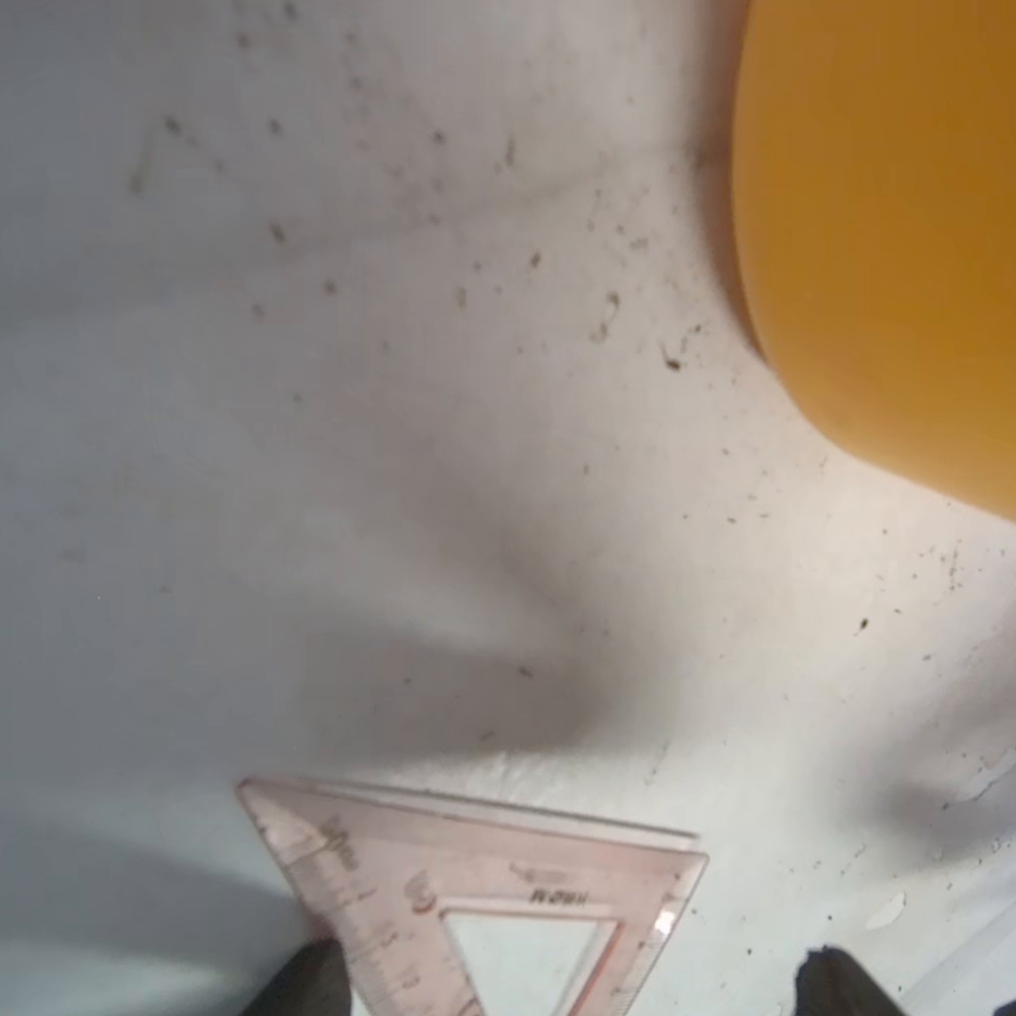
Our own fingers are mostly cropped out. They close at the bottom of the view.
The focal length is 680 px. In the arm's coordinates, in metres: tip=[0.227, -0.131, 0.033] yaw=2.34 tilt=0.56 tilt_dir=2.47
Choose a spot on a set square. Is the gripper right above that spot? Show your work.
Set square: pixel (520, 859)
Going straight down, the gripper lands at: (517, 889)
Error right in the picture ≈ 0.001 m
Error up in the picture ≈ 0.006 m
Picture right, in the arm's axes = (cos(yaw), sin(yaw)) = (cos(2.34), sin(2.34)) = (-0.696, 0.718)
Picture up, in the arm's axes = (-sin(yaw), cos(yaw)) = (-0.718, -0.696)
Move = error right · picture right + error up · picture up = 0.001 · (-0.696, 0.718) + 0.006 · (-0.718, -0.696) = (-0.005, -0.003) m
New position = tip + move = (0.227, -0.131) + (-0.005, -0.003) = (0.222, -0.134) m
Distance to move = √((-0.005)² + (-0.003)²) = 0.006 m
Lined up (within 0.02 m)? 0.006 < 0.02, so yes
